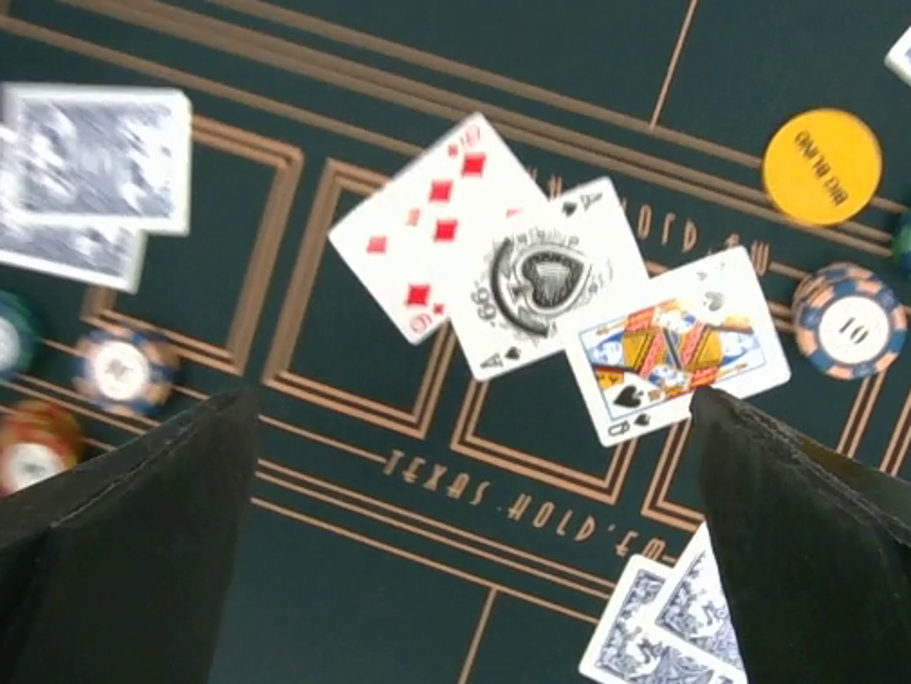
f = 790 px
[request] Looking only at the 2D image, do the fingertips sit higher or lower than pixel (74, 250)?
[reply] Lower.
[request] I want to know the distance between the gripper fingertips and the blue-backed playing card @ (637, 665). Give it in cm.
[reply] Approx. 26.3 cm.
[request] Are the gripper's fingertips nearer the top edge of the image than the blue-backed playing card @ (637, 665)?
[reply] Yes.
